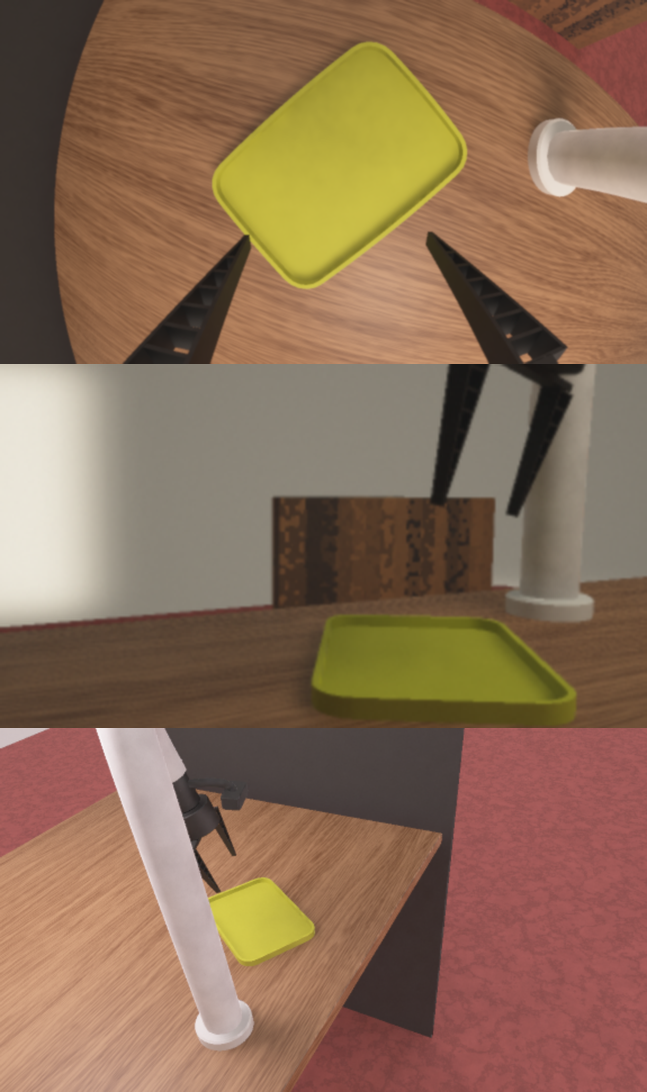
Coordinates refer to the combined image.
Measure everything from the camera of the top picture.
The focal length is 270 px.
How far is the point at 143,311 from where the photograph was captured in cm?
30.6

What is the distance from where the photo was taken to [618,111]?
8.66 inches

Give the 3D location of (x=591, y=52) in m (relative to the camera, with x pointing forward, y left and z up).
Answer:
(0.953, -1.694, 0.813)

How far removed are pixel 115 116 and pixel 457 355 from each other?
1.814 feet

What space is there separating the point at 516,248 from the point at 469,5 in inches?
11.33

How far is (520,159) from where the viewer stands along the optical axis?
0.246 metres

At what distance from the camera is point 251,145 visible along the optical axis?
0.872 ft

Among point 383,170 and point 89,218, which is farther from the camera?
point 89,218

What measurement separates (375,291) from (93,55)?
51.8 cm

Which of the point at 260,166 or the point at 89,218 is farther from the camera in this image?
the point at 89,218

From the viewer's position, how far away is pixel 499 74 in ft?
0.785

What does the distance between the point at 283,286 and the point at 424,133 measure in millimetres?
219

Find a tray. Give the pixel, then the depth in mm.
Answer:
(340, 166), 261 mm

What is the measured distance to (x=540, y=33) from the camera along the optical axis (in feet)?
3.257

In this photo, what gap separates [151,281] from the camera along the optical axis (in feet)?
0.978

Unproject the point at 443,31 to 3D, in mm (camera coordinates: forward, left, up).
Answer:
(241, -129, 162)

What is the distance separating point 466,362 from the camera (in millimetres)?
273
